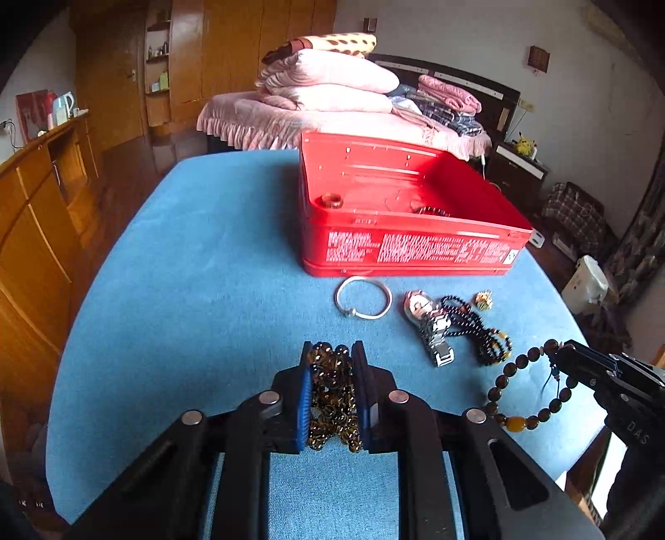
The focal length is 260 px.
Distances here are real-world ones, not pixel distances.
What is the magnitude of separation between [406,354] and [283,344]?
0.09 meters

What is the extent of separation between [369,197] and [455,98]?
163.9 centimetres

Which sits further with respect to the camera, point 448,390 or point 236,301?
point 236,301

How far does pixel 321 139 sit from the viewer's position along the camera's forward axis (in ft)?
1.08

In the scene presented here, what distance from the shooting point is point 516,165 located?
1.50 metres

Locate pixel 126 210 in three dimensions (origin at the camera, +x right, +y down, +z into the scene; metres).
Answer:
(-1.295, -0.457, 1.168)

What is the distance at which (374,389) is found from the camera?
0.08 m

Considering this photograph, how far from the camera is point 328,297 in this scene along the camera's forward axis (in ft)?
0.69

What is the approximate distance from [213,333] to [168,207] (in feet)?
0.71

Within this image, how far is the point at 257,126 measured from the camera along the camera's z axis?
108.8 cm

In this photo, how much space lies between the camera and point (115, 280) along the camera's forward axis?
7.46 inches

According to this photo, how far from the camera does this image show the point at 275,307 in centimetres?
19.7

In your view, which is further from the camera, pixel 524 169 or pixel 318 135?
pixel 524 169

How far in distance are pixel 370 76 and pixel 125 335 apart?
4.608 ft

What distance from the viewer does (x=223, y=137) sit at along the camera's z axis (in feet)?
4.63

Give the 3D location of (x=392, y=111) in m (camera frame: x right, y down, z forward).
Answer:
(0.359, -1.017, 1.235)

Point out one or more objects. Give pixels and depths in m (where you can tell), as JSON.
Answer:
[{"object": "bed", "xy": [333, 116], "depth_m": 0.944}, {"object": "silver bangle", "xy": [363, 302]}, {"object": "gold charm", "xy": [483, 300], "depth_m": 0.220}, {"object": "watch", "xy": [429, 328], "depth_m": 0.181}, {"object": "wooden sideboard", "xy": [37, 198]}, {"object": "round table", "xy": [187, 270], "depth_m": 0.211}]

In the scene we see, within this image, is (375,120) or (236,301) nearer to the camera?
(236,301)
